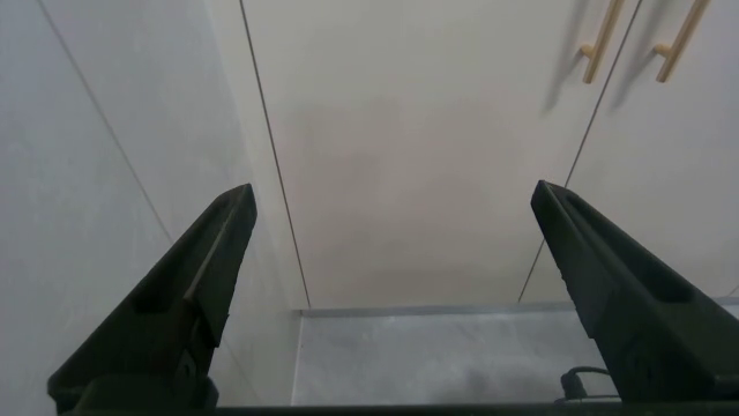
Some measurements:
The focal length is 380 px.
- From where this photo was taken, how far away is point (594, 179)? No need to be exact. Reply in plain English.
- Close to 517 mm.
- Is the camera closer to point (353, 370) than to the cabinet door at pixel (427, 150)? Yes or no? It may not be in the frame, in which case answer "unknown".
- No
